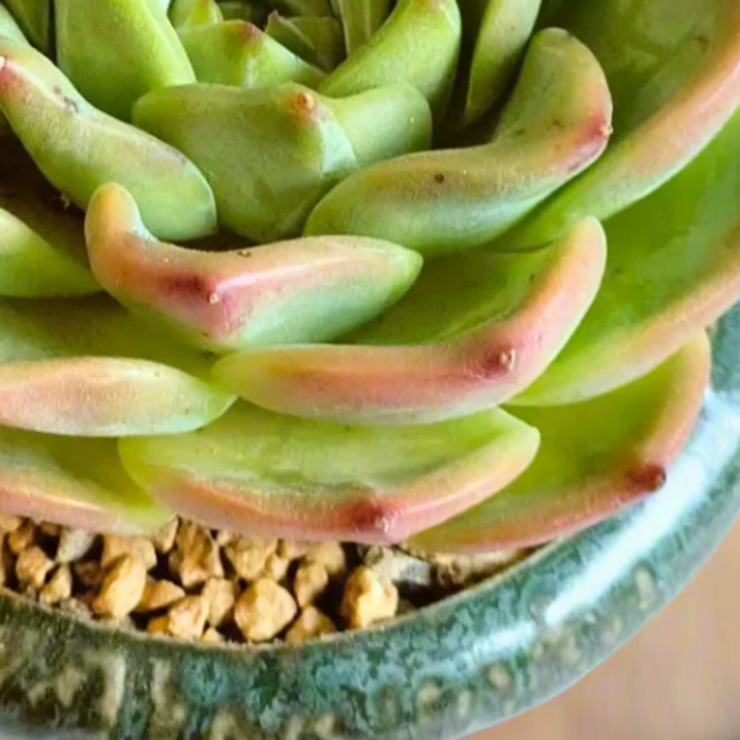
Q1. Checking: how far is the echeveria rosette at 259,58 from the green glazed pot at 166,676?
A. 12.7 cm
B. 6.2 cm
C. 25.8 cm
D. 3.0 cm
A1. B

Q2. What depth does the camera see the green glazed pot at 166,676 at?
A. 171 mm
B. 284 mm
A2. B

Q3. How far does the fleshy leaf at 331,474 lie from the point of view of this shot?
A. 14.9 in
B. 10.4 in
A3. B

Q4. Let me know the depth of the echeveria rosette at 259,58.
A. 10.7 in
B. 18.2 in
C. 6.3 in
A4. A

